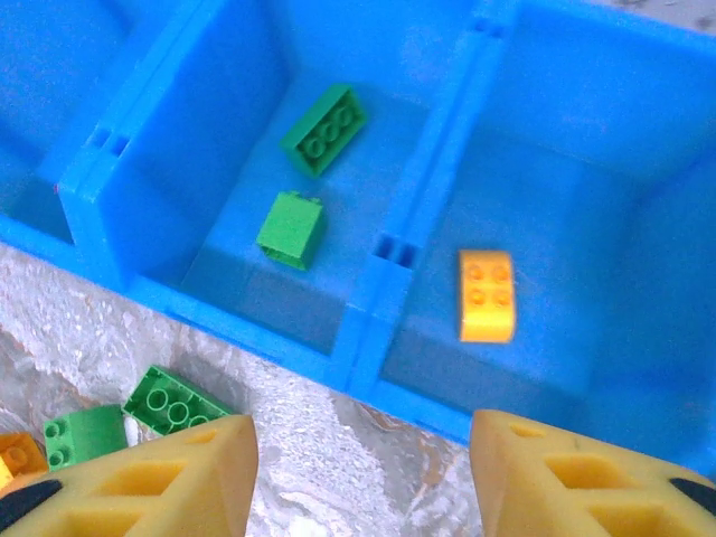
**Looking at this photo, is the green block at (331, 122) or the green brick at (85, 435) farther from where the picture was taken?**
green block

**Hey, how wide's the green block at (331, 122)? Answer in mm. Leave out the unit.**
37

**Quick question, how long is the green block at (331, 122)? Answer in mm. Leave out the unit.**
67

